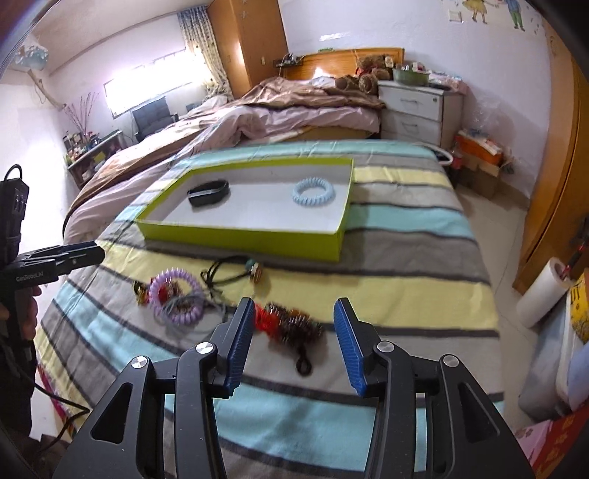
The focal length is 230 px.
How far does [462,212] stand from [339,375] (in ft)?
0.755

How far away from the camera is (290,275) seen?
195mm

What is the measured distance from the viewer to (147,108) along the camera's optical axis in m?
1.863

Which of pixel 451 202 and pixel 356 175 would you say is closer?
pixel 451 202

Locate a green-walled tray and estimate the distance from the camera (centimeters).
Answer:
(239, 237), 20.7 centimeters

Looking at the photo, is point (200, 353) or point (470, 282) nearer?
point (200, 353)

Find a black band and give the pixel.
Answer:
[208, 193]

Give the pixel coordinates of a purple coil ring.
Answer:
(176,294)

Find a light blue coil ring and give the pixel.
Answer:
[313,191]

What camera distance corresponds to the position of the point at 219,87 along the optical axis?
2.211 meters

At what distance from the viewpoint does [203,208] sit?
30.2 centimetres

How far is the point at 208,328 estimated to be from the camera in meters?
0.168

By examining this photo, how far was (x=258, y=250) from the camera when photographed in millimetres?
213

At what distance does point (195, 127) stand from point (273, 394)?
1507 mm

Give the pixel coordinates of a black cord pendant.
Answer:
(228, 275)

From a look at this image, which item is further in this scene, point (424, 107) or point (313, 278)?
point (424, 107)

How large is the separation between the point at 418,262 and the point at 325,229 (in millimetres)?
96

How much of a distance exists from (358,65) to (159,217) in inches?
61.60

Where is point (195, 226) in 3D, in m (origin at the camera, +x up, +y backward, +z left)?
(0.021, -0.216, 0.099)

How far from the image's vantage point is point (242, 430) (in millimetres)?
106

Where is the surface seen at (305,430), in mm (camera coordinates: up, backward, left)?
(-109, -103, -8)

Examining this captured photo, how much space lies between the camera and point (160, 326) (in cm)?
17.4
